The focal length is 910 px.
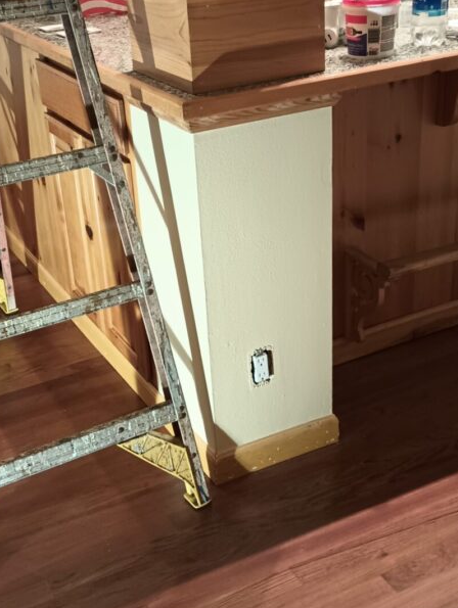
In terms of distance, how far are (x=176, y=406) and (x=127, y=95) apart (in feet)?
2.12

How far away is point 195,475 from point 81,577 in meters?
0.32

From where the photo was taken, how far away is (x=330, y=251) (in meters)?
1.98

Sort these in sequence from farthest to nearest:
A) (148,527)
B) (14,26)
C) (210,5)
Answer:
(14,26)
(148,527)
(210,5)

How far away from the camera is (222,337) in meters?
1.91

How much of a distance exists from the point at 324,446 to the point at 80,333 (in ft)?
3.03

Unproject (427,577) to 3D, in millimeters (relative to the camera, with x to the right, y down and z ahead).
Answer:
(378, 522, 1743)

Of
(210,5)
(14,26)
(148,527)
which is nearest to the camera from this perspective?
(210,5)

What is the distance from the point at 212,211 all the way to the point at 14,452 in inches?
33.0

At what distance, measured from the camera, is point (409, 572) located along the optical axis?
5.76 ft

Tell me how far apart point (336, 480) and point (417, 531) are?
0.23m

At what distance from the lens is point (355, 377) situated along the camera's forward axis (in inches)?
94.6

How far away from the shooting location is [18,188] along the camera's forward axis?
3.01 meters

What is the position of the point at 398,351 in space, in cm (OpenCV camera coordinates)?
(47, 13, 252)

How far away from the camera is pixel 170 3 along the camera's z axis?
1662 millimetres

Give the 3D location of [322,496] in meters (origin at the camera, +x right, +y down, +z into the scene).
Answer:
(0.20, 0.42, 1.97)

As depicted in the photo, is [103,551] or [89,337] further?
[89,337]

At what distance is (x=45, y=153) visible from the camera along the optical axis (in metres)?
2.59

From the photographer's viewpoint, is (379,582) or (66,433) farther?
(66,433)

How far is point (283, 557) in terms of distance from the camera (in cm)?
181

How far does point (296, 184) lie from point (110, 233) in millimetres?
598

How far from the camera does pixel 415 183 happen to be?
2366 millimetres
